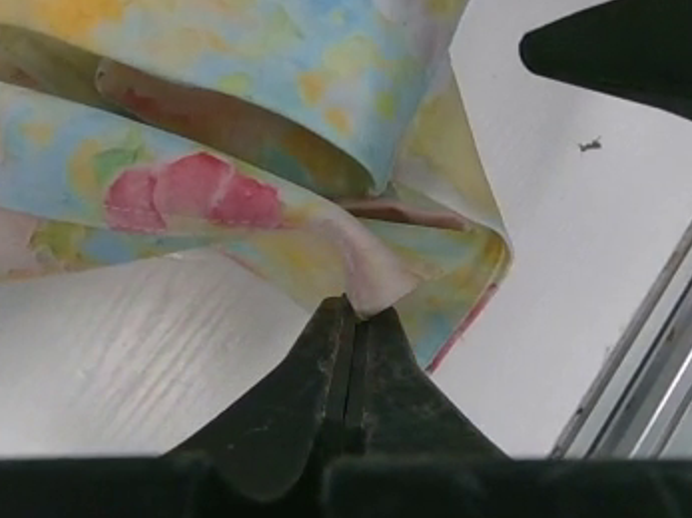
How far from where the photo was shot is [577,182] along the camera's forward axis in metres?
0.321

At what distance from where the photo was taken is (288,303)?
0.271 meters

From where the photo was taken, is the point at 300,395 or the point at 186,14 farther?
the point at 186,14

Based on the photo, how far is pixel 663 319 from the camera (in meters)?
0.353

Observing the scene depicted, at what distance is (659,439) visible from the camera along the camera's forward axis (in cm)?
35.1

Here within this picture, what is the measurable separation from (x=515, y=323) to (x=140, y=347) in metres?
0.148

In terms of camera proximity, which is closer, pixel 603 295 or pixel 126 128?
pixel 126 128

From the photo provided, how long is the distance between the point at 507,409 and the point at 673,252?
0.361ft

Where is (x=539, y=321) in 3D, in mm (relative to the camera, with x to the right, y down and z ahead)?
(81, 26, 322)

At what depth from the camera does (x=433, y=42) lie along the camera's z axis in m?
0.196

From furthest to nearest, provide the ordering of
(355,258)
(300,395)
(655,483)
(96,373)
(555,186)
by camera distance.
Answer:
(555,186) > (96,373) > (355,258) > (300,395) > (655,483)

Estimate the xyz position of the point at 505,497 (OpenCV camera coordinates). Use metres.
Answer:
(0.007, 0.010, 0.033)

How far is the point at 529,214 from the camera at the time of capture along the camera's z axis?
1.024ft

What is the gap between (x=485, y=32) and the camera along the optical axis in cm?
29.2

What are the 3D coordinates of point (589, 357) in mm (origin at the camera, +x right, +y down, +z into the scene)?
(106, 43, 336)

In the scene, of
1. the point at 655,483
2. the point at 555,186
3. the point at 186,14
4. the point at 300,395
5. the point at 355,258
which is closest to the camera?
the point at 655,483

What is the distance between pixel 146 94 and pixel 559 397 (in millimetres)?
222

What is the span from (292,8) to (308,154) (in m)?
0.035

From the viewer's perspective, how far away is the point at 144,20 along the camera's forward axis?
0.174 meters

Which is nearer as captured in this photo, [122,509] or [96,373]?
[122,509]

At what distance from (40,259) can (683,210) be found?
0.930 ft

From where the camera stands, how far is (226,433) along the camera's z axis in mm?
86

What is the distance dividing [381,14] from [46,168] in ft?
0.278
